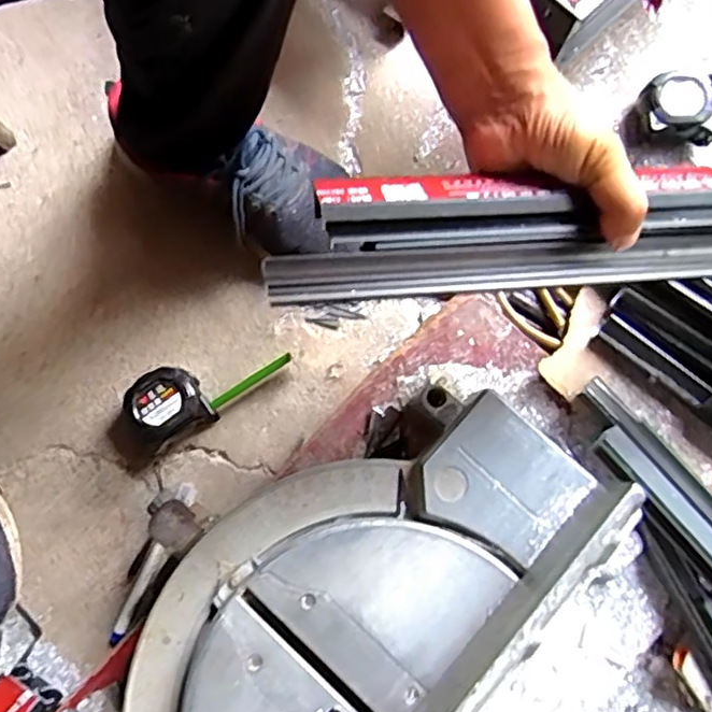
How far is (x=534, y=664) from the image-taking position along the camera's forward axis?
0.474 meters

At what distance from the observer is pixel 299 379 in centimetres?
62.3

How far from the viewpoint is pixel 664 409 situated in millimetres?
591

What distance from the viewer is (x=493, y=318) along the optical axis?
1.993 feet

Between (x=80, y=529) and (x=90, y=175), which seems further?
(x=90, y=175)

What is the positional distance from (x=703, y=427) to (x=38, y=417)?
0.604m

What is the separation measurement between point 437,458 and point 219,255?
0.294 m

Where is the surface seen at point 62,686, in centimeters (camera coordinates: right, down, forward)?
(-25.0, 28.2, 56.8)

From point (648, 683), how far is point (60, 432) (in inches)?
22.32

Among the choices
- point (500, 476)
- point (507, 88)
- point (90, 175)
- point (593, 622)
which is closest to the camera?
point (507, 88)

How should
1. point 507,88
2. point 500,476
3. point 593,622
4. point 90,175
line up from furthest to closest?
point 90,175 → point 593,622 → point 500,476 → point 507,88

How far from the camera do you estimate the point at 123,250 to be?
2.151 feet

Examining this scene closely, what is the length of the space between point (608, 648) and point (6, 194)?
2.298ft

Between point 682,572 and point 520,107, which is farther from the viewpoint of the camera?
point 682,572

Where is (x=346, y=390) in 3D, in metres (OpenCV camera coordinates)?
(-0.009, 0.032, 0.620)

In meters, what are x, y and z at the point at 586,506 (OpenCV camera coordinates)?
(0.174, 0.113, 0.503)

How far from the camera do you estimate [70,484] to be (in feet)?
1.992

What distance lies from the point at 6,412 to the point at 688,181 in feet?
1.969

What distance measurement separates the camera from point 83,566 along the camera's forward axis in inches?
23.33

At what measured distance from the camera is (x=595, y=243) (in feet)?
1.387

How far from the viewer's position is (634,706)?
0.567m

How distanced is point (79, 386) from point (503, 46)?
0.467 metres

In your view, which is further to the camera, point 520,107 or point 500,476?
point 500,476
